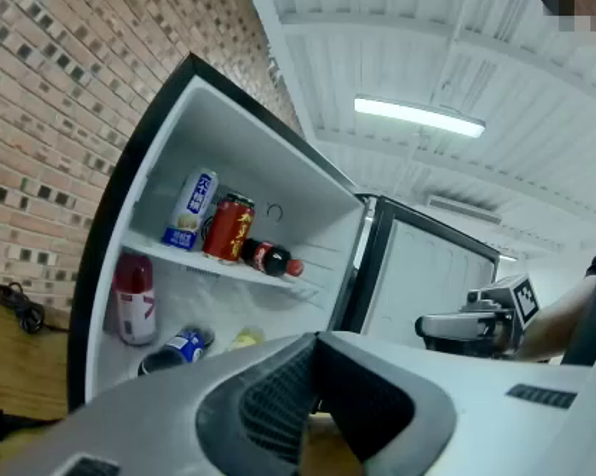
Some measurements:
Q: Tell me which of the red can at (227, 228) and the blue-white can at (193, 208) is more distant from the lens.
Options: the blue-white can | the red can
A: the red can
Q: How far does the red-capped bottle at (135, 294) lie from the point of view of this shot?
Options: 6.3 inches | 12.4 inches
A: 12.4 inches
Q: Find the distance between the spot at (138, 132) and the camera.
Options: 3.9 inches | 2.2 inches | 6.9 inches
A: 6.9 inches
Q: Is the spot at (398, 106) or is the spot at (178, 283) the farther one from the camera?
Options: the spot at (178, 283) | the spot at (398, 106)
A: the spot at (398, 106)
Q: Is the spot at (131, 270) further away from the camera than the spot at (160, 128)?
Options: Yes | No
A: Yes
Q: Check if the spot at (412, 106) is closer to camera than the spot at (247, 301).
Options: No | Yes
A: No
